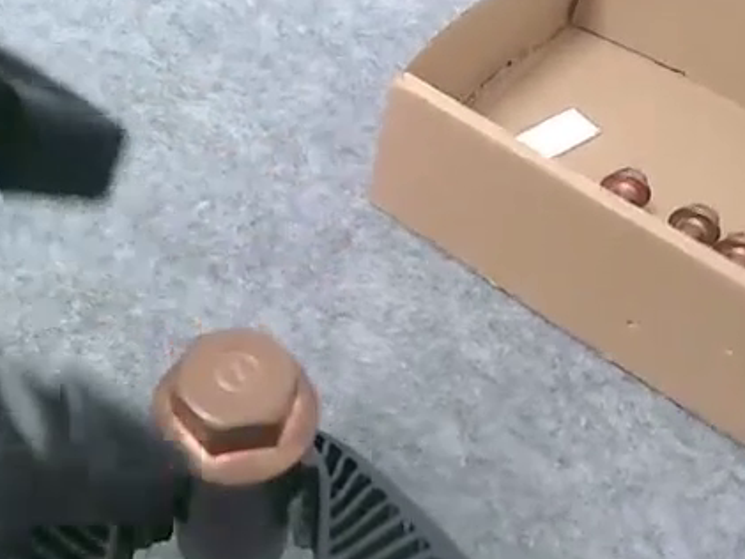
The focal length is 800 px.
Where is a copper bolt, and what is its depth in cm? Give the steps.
Position in the image: (637, 184)
Opposite edges: (611, 173), (650, 195)
Span in pixels = sqrt((650 - 611)**2 + (195 - 173)**2) = 45 px
Real span ~ 1.8 cm
Distance = focal length * real span / span in pixels = 800 * 1.8 / 45 = 32.0 cm
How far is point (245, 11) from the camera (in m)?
0.42
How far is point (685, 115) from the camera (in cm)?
39.3
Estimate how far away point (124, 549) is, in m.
0.10
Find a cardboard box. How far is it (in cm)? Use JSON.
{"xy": [685, 43], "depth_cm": 40.1}
